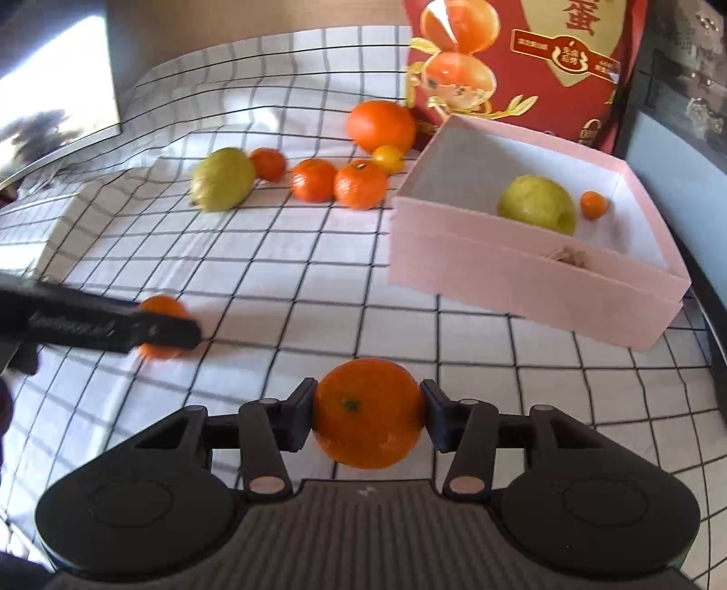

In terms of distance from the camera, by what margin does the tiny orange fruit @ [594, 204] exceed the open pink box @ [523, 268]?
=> 89 mm
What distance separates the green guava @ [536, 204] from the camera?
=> 211 mm
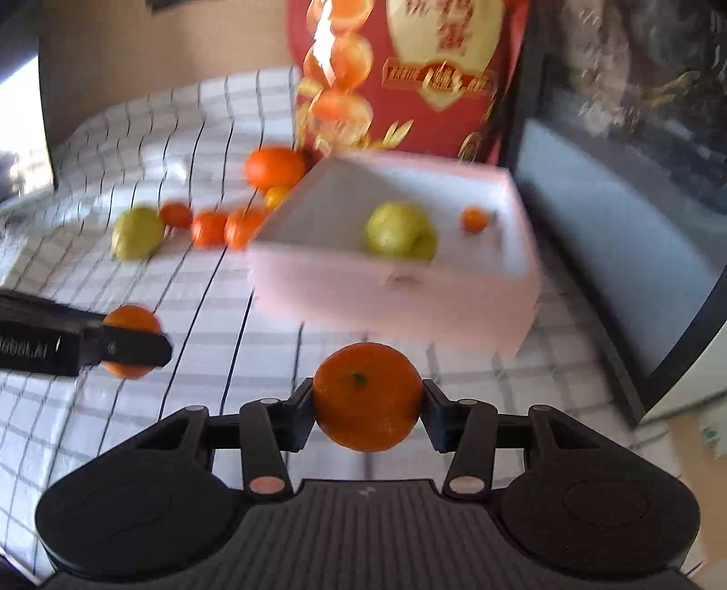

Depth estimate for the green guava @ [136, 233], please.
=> 285 mm
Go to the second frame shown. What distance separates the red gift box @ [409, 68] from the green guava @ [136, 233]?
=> 326 mm
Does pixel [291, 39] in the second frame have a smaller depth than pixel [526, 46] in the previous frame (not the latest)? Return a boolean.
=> false
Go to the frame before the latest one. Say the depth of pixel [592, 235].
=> 266 mm
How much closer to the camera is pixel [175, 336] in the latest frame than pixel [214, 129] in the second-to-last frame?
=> 133 mm
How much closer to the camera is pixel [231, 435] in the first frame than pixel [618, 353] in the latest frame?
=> 119 mm
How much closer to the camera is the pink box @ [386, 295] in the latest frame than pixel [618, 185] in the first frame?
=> 41 mm
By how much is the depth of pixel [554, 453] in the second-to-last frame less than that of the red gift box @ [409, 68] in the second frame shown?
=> 221 mm
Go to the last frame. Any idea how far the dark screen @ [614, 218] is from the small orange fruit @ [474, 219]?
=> 155 mm
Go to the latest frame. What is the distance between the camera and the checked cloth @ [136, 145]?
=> 368 mm
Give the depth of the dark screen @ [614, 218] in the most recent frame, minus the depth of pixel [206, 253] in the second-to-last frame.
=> -62 mm
